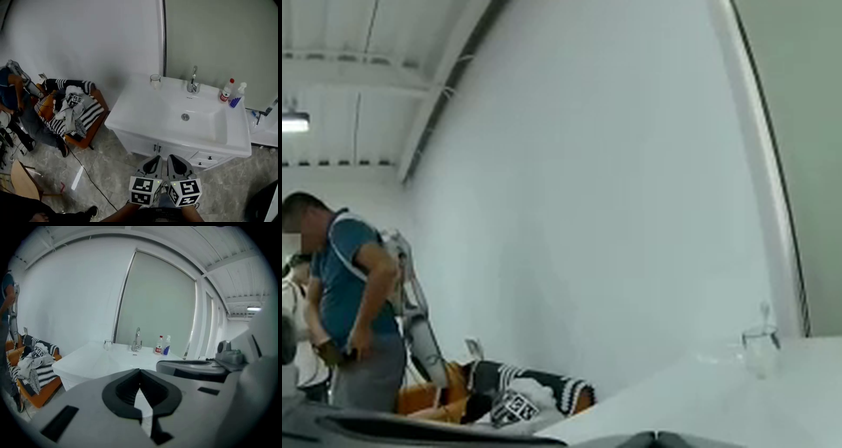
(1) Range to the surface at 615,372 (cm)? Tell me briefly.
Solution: Around 104.3 centimeters.
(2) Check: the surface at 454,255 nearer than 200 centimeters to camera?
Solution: no
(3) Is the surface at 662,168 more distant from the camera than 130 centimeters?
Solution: no
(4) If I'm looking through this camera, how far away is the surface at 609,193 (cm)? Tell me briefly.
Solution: 107.1 centimeters or so.
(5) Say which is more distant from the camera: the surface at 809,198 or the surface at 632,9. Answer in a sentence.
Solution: The surface at 632,9 is further away.
